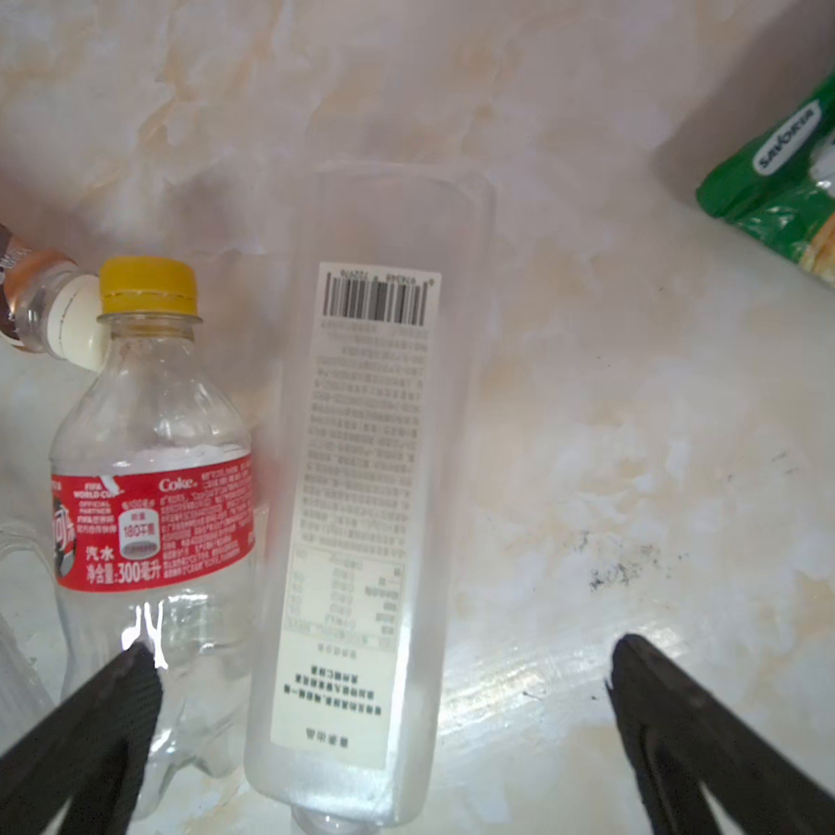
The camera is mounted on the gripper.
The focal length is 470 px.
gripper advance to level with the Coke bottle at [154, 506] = 47 millimeters.
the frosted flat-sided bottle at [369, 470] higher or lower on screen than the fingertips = Higher.
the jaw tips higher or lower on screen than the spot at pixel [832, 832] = Higher.
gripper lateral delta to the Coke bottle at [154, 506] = Left by 65 millimeters.
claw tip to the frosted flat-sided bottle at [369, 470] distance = 46 millimeters.
